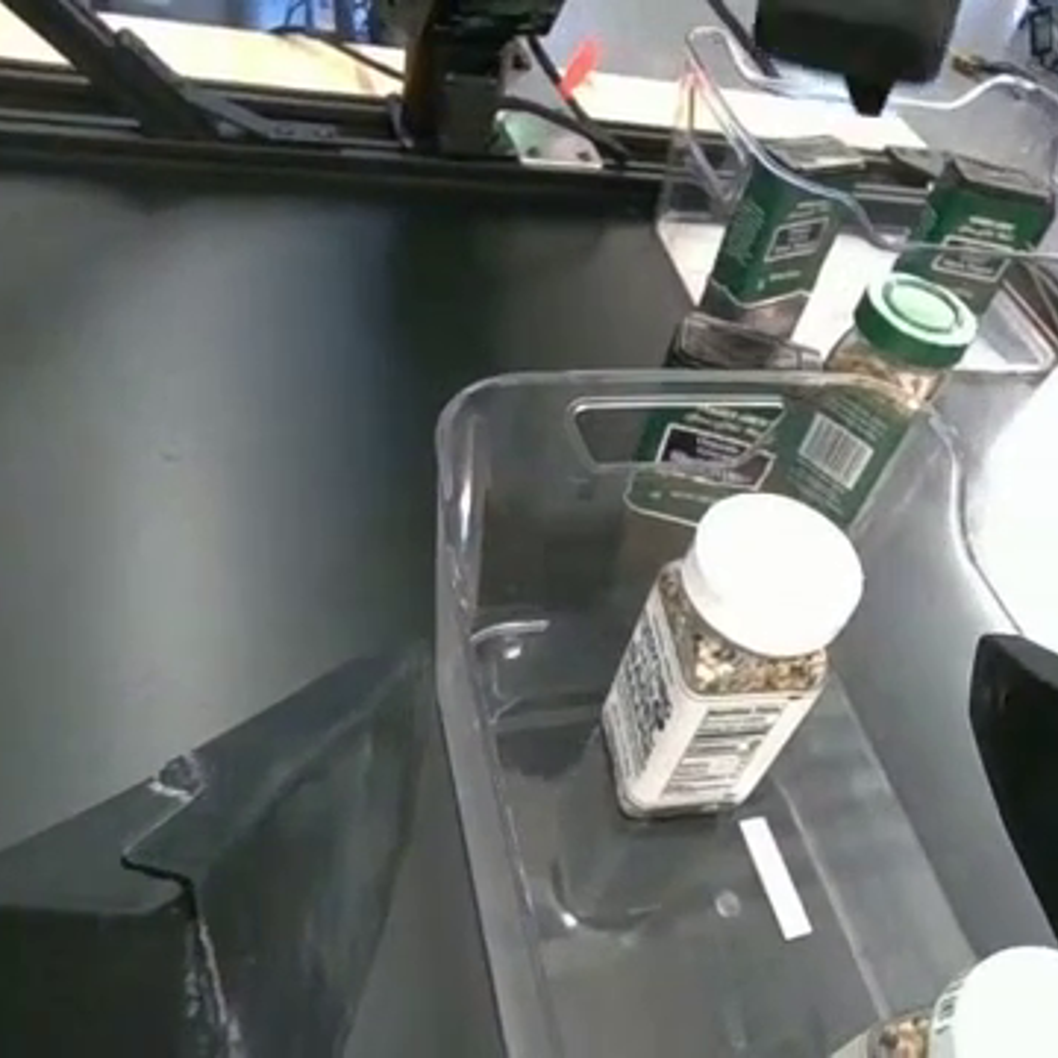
**Express, in the camera's frame, the shift needed to bring the white lid seen at (771, 562) to the location of the white-lidded jar seen at (718, 680): left/right, up/down, forward/back.
(A) 13 millimeters left, 31 millimeters down, 3 millimeters forward
(B) 13 millimeters left, 31 millimeters up, 3 millimeters forward**
(A) 13 millimeters left, 31 millimeters down, 3 millimeters forward

**I'm curious, is the white lid narrower than 70 millimeters?
(A) Yes
(B) No**
(A) Yes

